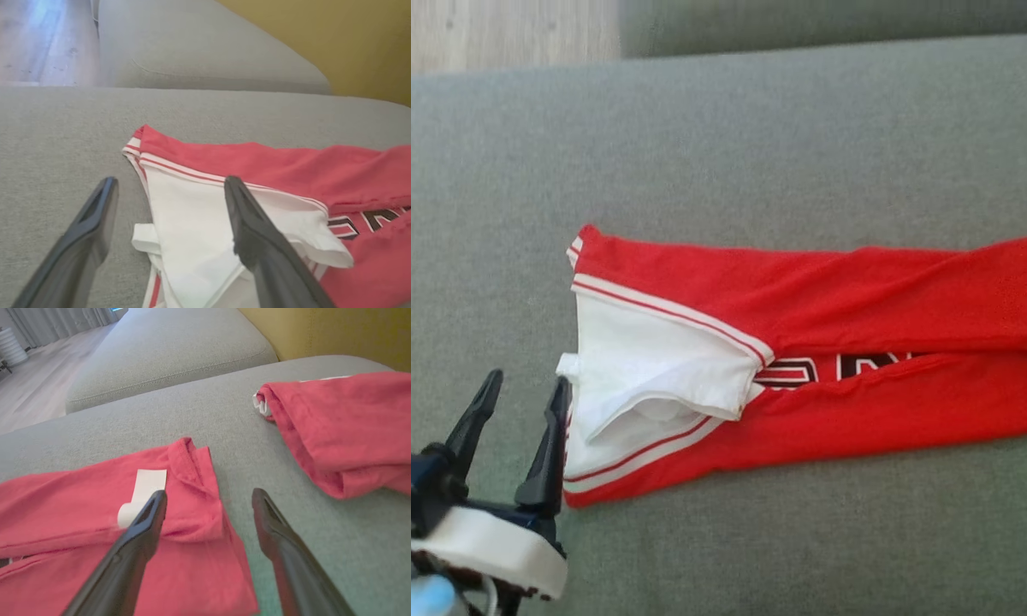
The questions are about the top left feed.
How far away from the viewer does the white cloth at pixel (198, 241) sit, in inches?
Approx. 7.1 in
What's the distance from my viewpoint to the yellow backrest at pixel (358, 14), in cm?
Approx. 73.7 cm
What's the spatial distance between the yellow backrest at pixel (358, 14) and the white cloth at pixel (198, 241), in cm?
Approx. 79.7 cm
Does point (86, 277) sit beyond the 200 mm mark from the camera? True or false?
False
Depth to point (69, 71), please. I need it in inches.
Approx. 46.6 in
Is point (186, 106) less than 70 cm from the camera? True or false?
True
